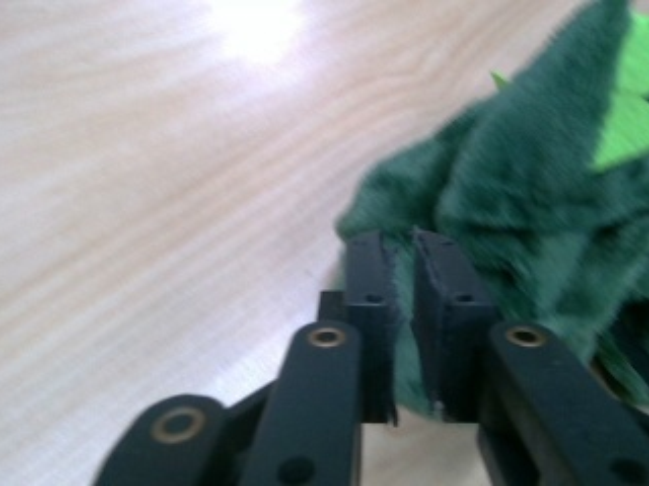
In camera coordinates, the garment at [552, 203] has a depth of 5.3 inches.
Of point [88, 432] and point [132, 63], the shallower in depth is point [88, 432].
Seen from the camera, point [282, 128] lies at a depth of 8.8 inches.
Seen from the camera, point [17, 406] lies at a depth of 6.3 inches.
